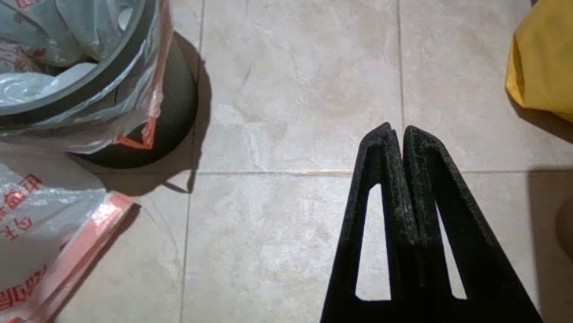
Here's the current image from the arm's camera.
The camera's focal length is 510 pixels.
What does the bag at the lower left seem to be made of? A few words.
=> Thin plastic
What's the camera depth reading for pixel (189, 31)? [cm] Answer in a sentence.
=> I'd estimate 80.3 cm.
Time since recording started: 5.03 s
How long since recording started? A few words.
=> 5.03 s
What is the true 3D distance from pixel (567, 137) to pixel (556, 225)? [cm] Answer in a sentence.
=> That's roughly 13.3 cm.
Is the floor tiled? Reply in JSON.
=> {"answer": "yes"}
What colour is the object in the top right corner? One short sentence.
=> The object in the top right corner is yellow.
